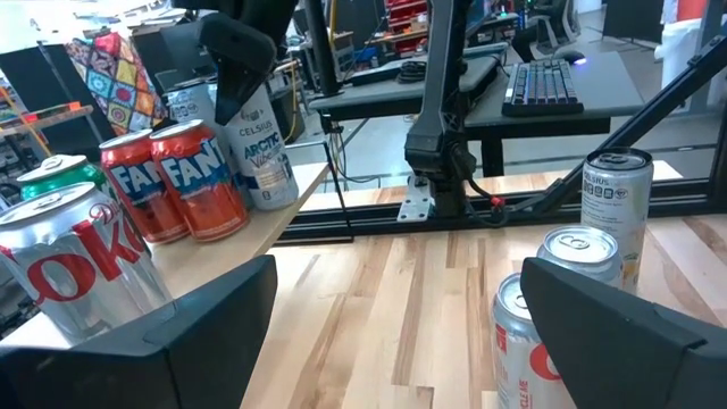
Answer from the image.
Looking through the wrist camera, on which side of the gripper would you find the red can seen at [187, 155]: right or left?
left
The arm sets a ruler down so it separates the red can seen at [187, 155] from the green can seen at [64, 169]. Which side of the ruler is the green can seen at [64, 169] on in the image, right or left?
left
